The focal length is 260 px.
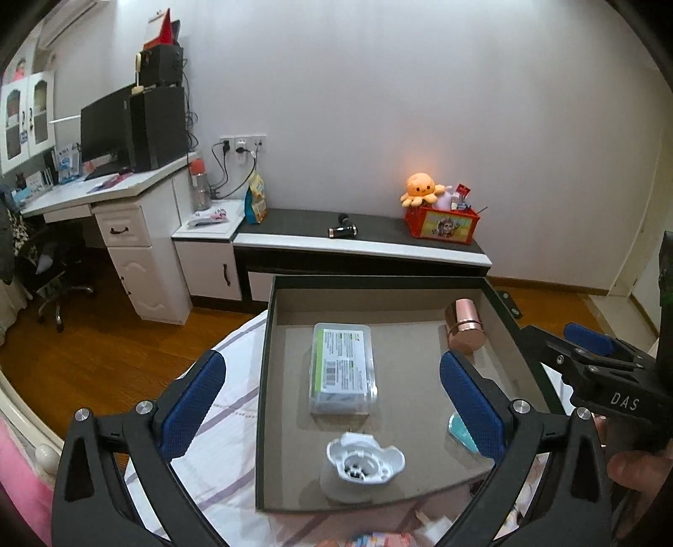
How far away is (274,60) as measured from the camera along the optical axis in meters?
0.853

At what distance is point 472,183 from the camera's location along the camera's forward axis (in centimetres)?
119.3

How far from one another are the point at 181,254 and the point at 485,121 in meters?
1.630

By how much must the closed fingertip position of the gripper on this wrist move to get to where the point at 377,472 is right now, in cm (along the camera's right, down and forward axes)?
(3.2, 9.5, 0.3)

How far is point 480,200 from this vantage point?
49.13 inches

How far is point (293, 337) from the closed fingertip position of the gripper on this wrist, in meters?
0.163

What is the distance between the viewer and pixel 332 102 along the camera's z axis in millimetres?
991

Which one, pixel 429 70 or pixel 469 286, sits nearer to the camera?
pixel 469 286

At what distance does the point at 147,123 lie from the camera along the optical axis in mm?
713

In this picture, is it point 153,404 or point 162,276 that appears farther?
point 162,276

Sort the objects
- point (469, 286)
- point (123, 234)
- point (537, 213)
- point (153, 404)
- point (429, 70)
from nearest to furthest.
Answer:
point (153, 404) < point (469, 286) < point (123, 234) < point (429, 70) < point (537, 213)

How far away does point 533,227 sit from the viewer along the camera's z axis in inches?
51.57

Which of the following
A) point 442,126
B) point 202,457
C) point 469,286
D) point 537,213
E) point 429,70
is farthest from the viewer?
point 537,213

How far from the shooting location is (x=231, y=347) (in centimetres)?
26.8

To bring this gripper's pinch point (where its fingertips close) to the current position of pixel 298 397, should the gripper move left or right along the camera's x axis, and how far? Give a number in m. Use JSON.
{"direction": "left", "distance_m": 0.030}

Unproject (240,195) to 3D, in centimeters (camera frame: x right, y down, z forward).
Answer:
(-46.9, -42.6, 125.3)

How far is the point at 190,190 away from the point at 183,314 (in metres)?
0.617

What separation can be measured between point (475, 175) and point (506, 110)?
44.4cm

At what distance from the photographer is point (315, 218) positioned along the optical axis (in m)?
1.236

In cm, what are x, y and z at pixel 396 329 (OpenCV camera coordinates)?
(8.0, 6.4, 30.4)

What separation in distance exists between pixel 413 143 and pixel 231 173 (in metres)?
0.917

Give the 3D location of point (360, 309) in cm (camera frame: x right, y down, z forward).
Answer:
(3.7, 4.1, 31.5)

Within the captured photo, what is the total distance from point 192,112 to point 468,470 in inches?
60.39

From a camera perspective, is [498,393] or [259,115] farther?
[259,115]

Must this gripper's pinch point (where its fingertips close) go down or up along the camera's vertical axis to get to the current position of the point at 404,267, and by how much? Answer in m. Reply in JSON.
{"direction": "up", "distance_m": 0.075}

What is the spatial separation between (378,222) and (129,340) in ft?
4.643

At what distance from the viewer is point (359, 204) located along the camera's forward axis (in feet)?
4.255
